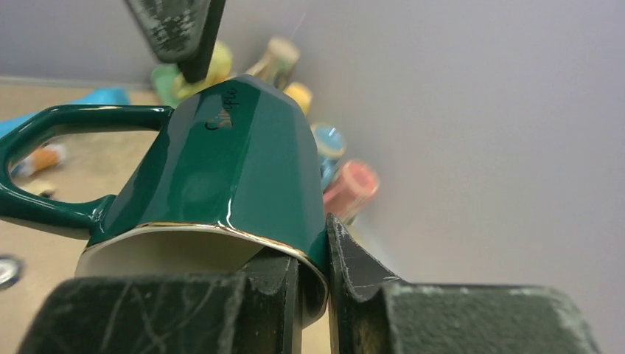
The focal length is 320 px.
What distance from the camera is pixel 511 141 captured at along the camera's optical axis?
494mm

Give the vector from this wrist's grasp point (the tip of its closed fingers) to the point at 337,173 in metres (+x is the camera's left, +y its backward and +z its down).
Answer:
(-0.037, -0.438, -0.040)

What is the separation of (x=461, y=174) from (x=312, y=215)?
1.672ft

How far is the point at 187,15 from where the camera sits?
0.104 m

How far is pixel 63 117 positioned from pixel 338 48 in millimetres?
648

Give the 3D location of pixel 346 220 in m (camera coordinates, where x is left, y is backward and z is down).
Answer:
(-0.055, -0.646, 0.079)

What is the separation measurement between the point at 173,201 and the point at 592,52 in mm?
548

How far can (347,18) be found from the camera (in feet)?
2.187

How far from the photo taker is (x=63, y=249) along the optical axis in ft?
1.252

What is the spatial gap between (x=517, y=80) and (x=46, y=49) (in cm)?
74.6

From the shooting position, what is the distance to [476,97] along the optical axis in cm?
51.9

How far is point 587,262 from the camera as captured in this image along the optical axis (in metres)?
0.448

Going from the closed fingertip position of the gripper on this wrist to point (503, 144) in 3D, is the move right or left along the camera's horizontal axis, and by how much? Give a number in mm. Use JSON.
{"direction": "right", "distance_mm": 294}

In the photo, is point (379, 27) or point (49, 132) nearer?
point (49, 132)

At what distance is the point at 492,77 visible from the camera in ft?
1.637

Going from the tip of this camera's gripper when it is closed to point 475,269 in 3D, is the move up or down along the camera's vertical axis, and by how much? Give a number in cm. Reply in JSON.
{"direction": "down", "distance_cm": 12.7}

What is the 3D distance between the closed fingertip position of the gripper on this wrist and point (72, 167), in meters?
0.457

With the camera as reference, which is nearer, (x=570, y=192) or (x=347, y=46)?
(x=570, y=192)

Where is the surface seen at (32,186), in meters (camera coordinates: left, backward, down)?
(0.356, -0.394, 0.006)

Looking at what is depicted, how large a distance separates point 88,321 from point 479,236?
59.7 centimetres

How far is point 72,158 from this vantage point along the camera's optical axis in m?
0.453

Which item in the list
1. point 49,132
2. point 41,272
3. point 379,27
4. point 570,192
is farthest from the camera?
point 379,27

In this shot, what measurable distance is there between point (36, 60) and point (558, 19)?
31.37 inches

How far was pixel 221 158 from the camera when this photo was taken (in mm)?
95

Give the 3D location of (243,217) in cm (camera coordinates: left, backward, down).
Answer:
(2.0, -8.5, 1.0)

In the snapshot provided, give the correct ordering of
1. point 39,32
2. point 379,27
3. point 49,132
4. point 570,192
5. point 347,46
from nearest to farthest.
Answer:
point 49,132 < point 570,192 < point 39,32 < point 379,27 < point 347,46

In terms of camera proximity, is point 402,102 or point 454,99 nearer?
point 454,99
